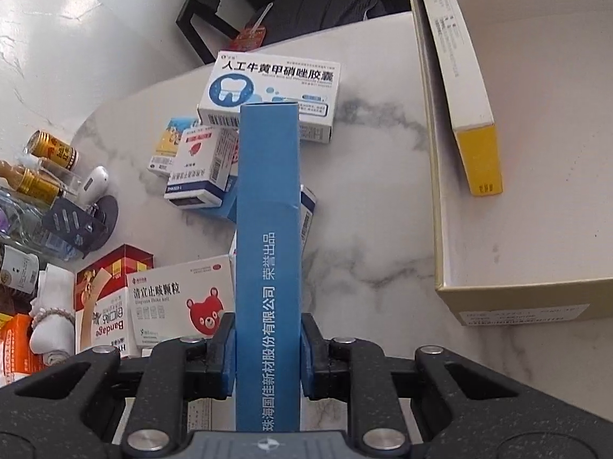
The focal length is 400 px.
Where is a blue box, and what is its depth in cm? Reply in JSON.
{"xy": [268, 244], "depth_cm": 12.4}
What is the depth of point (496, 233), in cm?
26.1
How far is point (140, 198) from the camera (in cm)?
51.7
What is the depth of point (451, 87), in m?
0.22
